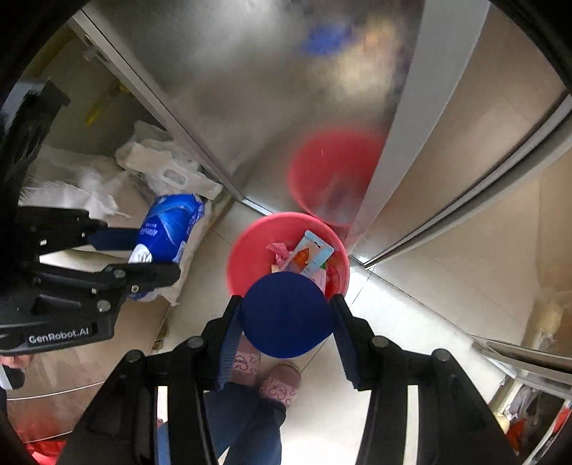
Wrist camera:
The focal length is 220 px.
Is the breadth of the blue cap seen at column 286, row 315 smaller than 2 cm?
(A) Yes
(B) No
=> B
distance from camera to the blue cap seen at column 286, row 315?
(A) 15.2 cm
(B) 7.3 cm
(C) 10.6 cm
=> C
